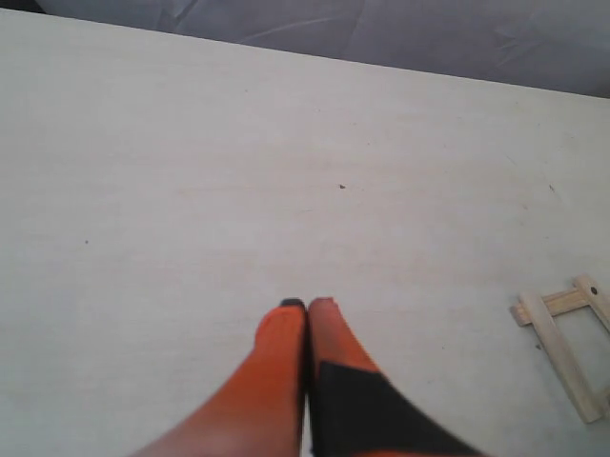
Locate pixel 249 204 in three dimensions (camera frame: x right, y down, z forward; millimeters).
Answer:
(-48, -2, 410)

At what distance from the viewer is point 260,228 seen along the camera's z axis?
0.398 metres

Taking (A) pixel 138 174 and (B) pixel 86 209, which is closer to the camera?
(B) pixel 86 209

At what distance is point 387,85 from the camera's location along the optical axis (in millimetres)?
585

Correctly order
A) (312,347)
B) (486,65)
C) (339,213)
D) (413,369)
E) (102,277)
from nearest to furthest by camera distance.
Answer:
(312,347) → (102,277) → (413,369) → (339,213) → (486,65)

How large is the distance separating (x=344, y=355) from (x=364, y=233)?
0.344 meters

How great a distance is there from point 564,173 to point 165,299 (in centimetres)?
49.3

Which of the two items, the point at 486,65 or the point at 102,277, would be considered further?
the point at 486,65

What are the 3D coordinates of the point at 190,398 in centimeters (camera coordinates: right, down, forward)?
(-7.3, 12.3, 30.3)

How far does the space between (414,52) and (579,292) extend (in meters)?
0.440

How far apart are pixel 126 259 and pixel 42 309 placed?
0.203 ft

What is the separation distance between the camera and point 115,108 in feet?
1.415

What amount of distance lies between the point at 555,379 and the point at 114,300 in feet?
1.164

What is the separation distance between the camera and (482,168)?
1.763 ft

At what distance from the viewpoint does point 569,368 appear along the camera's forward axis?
40.3cm

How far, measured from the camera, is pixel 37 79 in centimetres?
42.5

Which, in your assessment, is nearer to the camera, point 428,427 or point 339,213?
point 428,427

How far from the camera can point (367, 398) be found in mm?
74

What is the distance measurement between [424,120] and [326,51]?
0.786 feet

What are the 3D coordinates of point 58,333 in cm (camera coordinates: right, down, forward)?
(-15.7, 8.2, 30.4)

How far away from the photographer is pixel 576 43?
0.751 metres

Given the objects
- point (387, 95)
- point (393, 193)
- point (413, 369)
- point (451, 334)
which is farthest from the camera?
point (387, 95)

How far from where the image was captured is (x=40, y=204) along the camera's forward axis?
353mm
